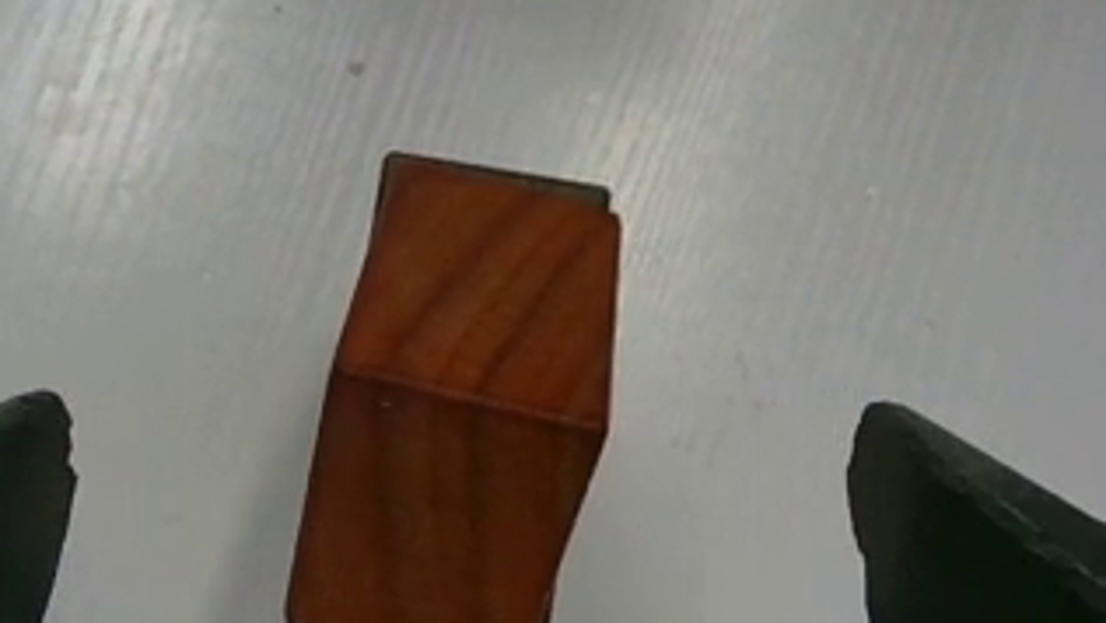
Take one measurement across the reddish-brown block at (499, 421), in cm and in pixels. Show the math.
Physical size ≈ 2.9 cm
Endpoints: (331, 385), (598, 442)
Apparent size = sqrt((598 - 331)^2 + (442 - 385)^2) = 273 px
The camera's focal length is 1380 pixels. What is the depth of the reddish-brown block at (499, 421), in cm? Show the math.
Distance from the camera = focal length * physical size / apparent size = 1380 * 2.9 / 273 = 14.7 cm
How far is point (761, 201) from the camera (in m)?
0.317
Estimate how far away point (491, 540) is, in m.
0.155
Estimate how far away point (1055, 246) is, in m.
0.320
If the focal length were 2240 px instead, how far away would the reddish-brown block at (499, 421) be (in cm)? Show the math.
Distance from the camera = focal length * physical size / apparent size = 2240 * 2.9 / 273 = 23.8 cm
